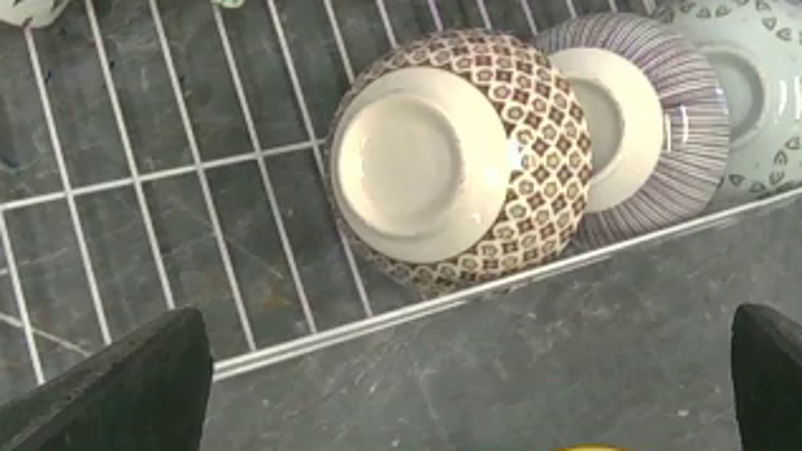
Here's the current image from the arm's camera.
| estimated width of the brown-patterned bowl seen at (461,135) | 103 millimeters |
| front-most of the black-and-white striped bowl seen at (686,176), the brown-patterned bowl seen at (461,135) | The brown-patterned bowl |
